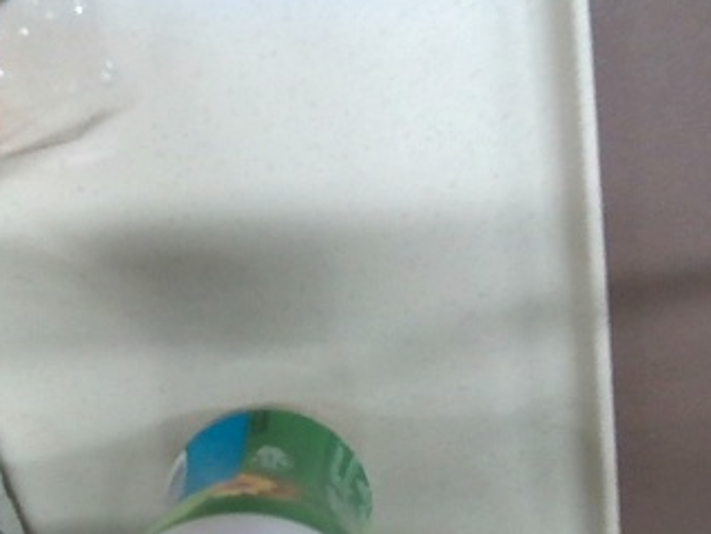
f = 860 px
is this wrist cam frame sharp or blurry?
blurry

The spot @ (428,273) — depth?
0.205 m

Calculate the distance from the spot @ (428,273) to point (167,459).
0.081 m

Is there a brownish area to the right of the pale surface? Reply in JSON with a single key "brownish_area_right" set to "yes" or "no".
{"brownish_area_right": "yes"}

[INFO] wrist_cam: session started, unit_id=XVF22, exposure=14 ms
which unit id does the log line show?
The log line shows unit id XVF22.

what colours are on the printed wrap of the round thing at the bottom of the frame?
mostly green, some blue

